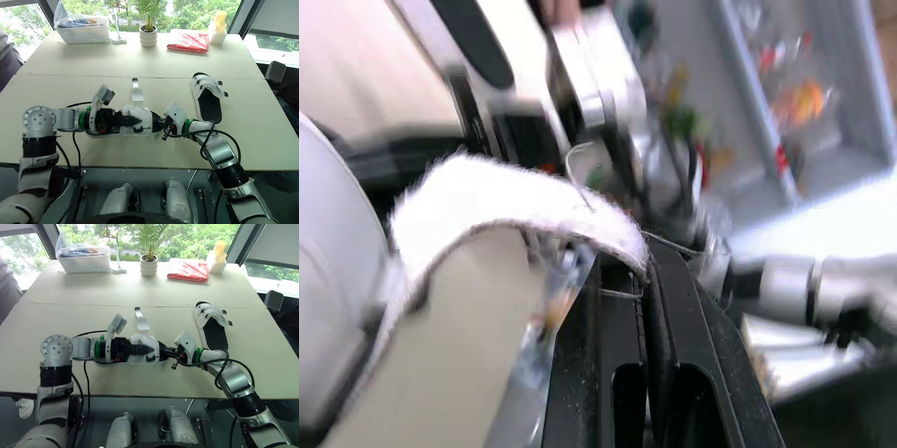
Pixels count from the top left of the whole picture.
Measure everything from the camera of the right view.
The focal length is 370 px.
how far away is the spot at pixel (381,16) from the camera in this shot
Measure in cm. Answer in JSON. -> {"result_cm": 24.1}
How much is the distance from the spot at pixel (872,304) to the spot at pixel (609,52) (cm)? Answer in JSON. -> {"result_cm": 27.1}
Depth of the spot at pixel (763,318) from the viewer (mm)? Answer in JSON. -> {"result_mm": 323}
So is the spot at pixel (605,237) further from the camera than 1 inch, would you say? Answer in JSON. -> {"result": true}
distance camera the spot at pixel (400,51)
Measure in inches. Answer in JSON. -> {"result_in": 9.7}
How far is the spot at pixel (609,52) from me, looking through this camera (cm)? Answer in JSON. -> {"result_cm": 14.0}
